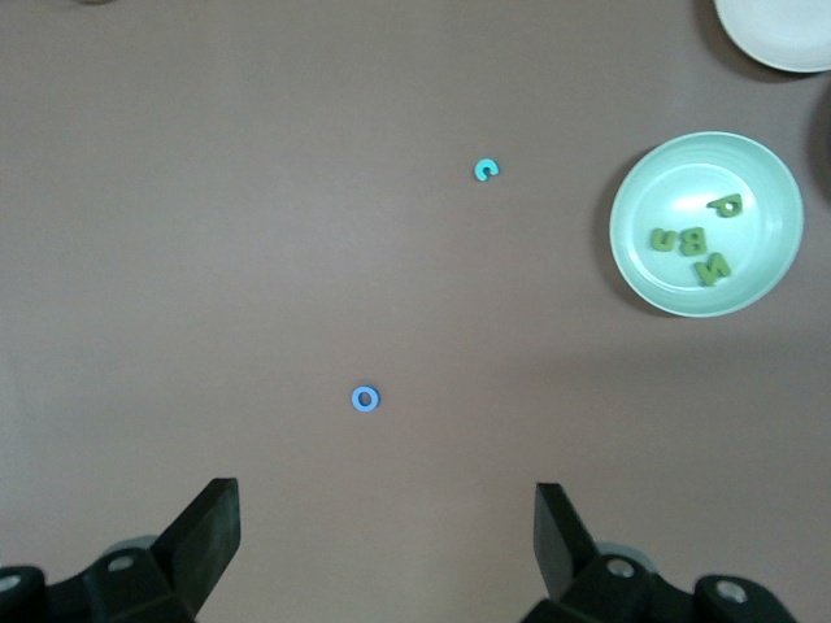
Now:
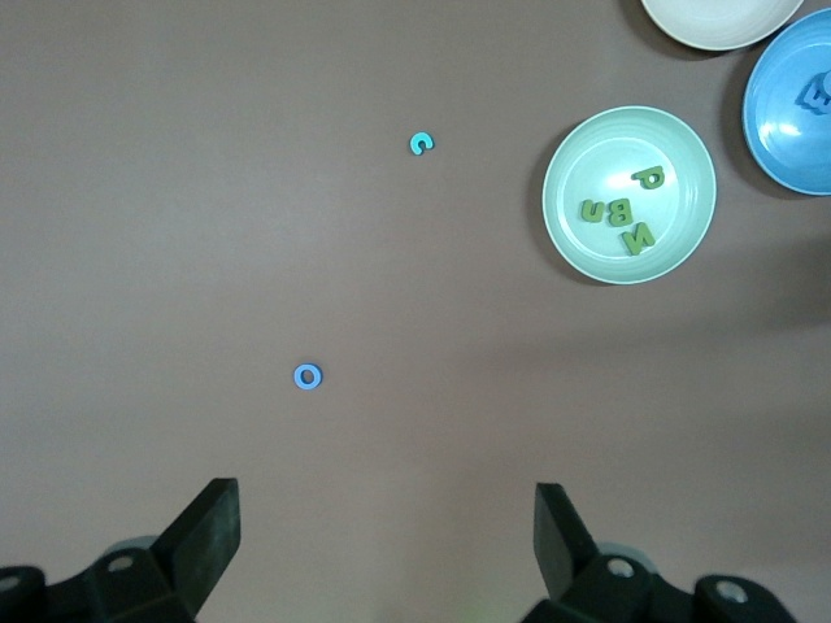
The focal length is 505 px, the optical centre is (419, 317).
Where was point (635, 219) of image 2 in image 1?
[710, 249]
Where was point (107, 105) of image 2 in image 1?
[186, 133]
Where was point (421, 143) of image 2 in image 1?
[486, 169]
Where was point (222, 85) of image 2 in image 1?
[293, 112]
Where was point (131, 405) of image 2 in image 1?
[195, 418]
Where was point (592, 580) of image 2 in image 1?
on the gripper
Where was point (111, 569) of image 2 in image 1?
on the gripper
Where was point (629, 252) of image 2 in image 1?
[702, 283]
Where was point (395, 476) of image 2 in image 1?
[448, 504]
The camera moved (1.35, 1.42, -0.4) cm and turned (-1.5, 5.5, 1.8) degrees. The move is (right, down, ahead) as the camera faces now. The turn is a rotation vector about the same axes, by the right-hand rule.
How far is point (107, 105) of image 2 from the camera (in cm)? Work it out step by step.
In image 1: (186, 133)
Lens distortion: small
Corrected for the turn = (186, 133) rotated by (1.5, -5.5, -1.8) degrees = (115, 116)
Shift in y = 116 - 105 = 11 px
Pixels from centre = 116 - 317 = -201 px
Depth = (focal length * move down - pixels from centre * move ahead) / shift = (505 * 1.42 - (-201) * (-0.4)) / 11 = (717.1 - 80.4) / 11 = 636.7 / 11 = 57.9 cm
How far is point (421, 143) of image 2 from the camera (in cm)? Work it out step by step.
In image 1: (486, 169)
Lens distortion: small
Corrected for the turn = (486, 169) rotated by (1.5, -5.5, -1.8) degrees = (433, 154)
Shift in x = 433 - 421 = 12 px
Pixels from centre = 433 - 419 = 14 px
Depth = (focal length * move right - pixels from centre * move ahead) / shift = (505 * 1.35 - 14 * (-0.4)) / 12 = (681.75 - (-5.6)) / 12 = 687.35 / 12 = 57.3 cm
